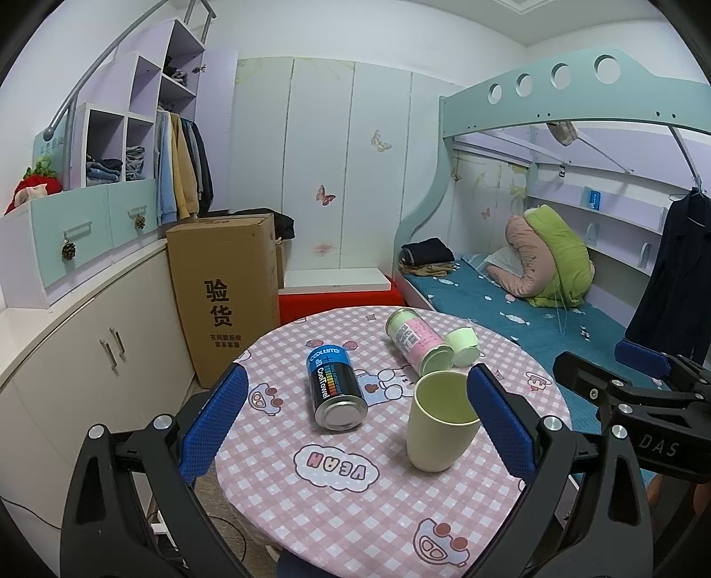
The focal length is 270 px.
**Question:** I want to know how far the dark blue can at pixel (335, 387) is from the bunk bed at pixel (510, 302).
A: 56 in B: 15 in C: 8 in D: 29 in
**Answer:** A

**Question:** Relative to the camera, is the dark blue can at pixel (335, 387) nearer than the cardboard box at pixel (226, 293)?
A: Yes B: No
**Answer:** A

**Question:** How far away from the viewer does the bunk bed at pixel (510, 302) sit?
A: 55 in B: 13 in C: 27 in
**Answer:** A

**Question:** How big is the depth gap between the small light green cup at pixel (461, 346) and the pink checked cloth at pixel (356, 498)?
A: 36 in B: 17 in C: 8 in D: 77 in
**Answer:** C

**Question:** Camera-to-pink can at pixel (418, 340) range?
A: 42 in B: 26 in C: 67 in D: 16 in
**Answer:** D

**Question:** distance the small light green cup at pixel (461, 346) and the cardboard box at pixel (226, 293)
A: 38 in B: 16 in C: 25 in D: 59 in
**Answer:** A

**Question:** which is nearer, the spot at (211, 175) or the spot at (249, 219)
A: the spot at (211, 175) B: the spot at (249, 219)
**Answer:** B

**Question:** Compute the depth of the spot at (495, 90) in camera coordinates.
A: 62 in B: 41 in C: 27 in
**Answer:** B

